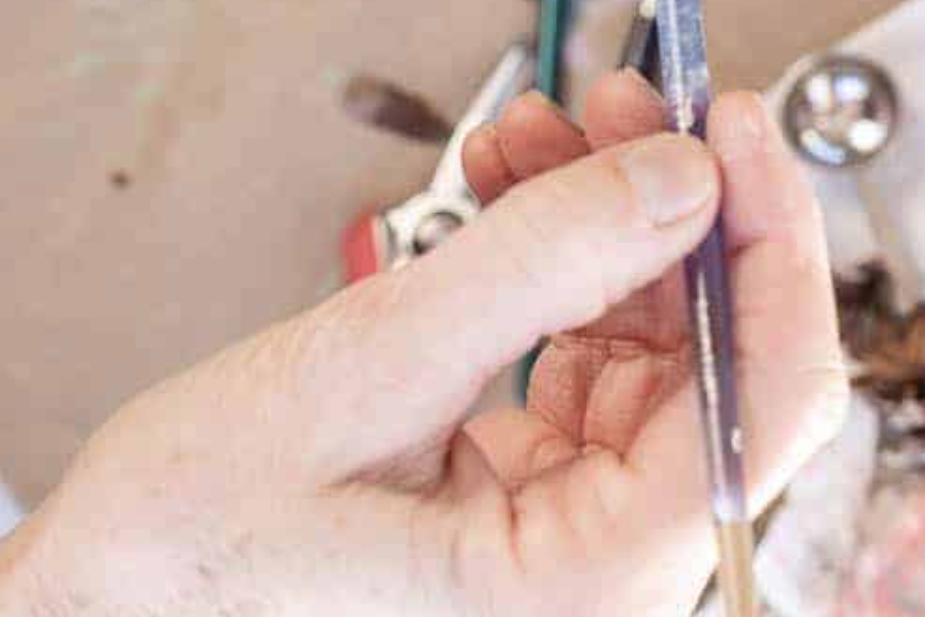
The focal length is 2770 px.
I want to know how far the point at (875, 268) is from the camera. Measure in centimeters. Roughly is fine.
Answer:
59 cm
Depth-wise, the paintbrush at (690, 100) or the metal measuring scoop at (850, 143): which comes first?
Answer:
The paintbrush
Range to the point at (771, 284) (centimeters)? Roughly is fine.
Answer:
46 cm
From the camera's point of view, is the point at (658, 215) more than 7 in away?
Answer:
Yes
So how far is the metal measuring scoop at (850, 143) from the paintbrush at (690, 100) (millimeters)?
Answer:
136 mm
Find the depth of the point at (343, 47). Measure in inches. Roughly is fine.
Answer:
25 in
